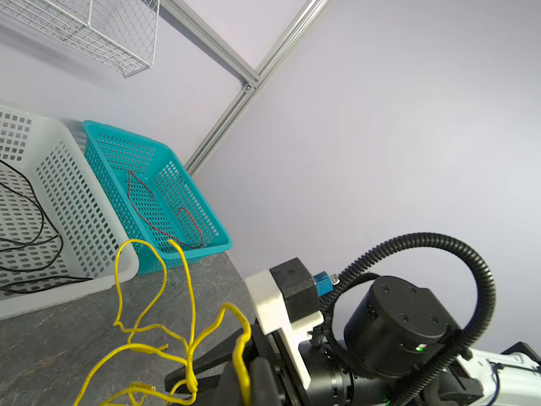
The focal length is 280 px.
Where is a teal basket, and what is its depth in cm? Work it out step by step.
Pixel: (119, 151)
Edge pixels: (106, 125), (195, 261)
Span in pixels = √((195 − 106)² + (261 − 125)²) = 163 px
True span ≈ 36.1 cm
Distance from the camera = focal length × true span ÷ span in pixels = 280 × 36.1 ÷ 163 = 62.0 cm
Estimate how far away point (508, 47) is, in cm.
57.7
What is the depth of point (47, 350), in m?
0.368
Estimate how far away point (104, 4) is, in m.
0.492
